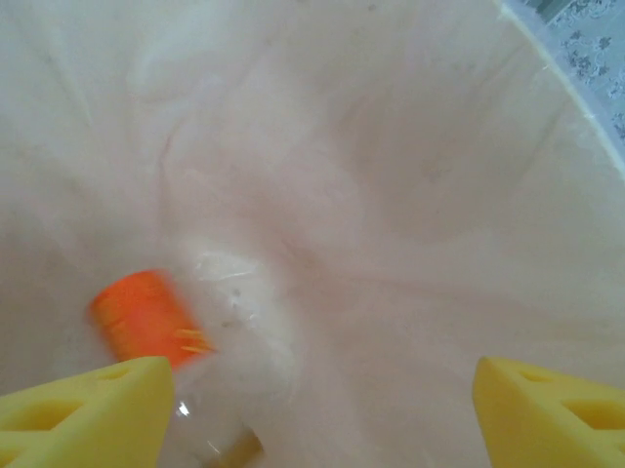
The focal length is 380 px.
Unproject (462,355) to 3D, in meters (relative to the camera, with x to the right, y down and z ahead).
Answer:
(0.148, 0.123, 0.388)

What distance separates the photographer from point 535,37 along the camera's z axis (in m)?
0.515

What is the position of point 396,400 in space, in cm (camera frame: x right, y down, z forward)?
(7.5, 15.6, 35.8)

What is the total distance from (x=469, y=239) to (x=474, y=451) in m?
0.215

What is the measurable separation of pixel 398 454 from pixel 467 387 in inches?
3.78

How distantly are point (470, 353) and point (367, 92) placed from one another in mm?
290

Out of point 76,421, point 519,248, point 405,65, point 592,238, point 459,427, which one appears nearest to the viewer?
point 76,421

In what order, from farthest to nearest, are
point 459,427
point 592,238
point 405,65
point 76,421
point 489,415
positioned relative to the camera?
point 592,238
point 405,65
point 459,427
point 489,415
point 76,421

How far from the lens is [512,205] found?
18.04 inches

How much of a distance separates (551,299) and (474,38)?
311 millimetres

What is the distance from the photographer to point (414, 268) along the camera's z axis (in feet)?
1.315

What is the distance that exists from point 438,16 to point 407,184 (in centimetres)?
16.6

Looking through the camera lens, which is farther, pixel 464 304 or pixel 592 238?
pixel 592 238

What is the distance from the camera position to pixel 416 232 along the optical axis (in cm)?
41.3

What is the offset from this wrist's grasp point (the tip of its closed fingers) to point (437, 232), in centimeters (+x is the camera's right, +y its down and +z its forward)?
(13.0, -3.7, 32.7)

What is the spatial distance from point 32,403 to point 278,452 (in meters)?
0.295

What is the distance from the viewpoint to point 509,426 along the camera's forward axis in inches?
3.05

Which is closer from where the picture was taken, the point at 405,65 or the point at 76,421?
the point at 76,421

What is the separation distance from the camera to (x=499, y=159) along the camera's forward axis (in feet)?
1.550

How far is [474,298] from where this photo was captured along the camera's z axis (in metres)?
0.410

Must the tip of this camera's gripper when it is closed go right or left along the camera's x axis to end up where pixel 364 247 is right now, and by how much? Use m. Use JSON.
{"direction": "right", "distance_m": 0.047}

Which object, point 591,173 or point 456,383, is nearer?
point 456,383

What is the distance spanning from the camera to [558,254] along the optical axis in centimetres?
45.6

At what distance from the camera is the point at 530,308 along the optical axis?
0.425 meters

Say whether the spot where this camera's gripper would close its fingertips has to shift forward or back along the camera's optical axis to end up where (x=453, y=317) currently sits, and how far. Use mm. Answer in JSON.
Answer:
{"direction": "forward", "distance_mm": 305}

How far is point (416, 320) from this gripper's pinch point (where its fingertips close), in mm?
313

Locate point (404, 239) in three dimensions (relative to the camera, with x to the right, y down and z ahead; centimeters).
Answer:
(9.3, 0.5, 40.7)
